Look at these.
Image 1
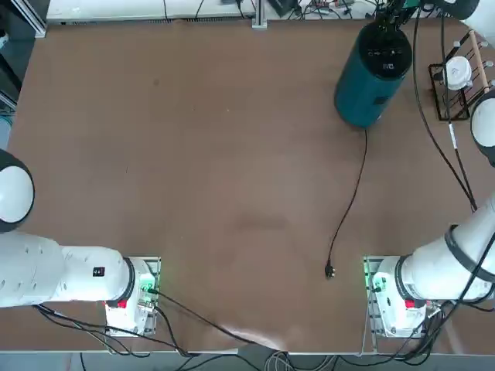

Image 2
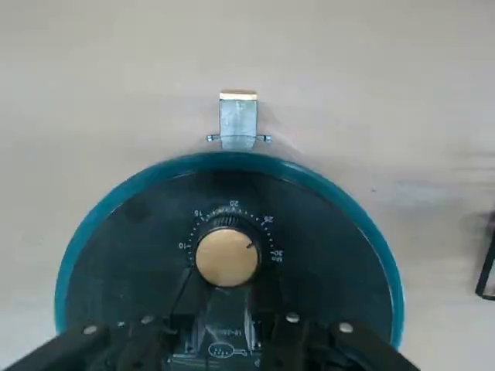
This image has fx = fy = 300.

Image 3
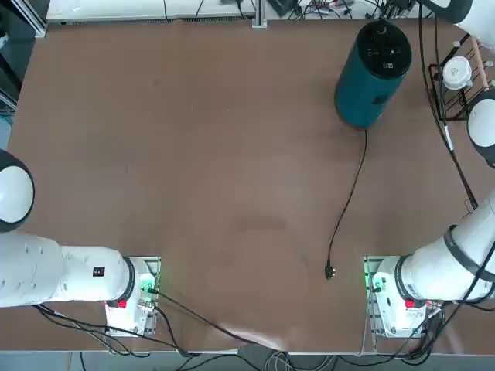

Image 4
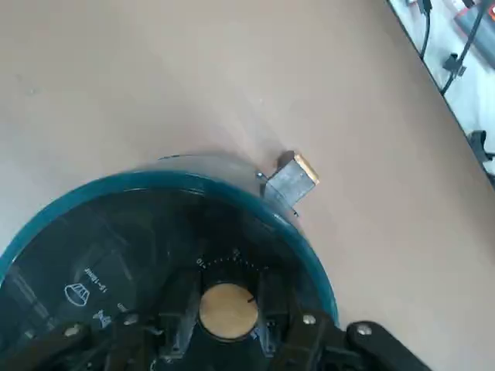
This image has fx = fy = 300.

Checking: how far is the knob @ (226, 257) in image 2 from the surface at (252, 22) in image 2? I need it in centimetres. Approximately 34.7 centimetres
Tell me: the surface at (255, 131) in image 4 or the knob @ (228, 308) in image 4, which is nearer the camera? The knob @ (228, 308) in image 4
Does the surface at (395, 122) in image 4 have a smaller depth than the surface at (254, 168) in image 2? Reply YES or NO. NO
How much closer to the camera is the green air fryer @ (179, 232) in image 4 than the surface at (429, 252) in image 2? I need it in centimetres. 27.6 centimetres
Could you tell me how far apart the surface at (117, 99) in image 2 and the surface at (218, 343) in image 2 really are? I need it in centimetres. Approximately 35.4 centimetres
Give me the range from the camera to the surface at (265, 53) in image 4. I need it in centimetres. Approximately 40.6 centimetres
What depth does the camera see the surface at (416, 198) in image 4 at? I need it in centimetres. Approximately 43.6 centimetres
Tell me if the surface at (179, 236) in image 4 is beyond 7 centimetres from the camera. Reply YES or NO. YES
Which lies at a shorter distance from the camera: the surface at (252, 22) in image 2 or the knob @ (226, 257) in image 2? The knob @ (226, 257) in image 2
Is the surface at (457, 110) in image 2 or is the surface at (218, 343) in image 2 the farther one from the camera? The surface at (457, 110) in image 2
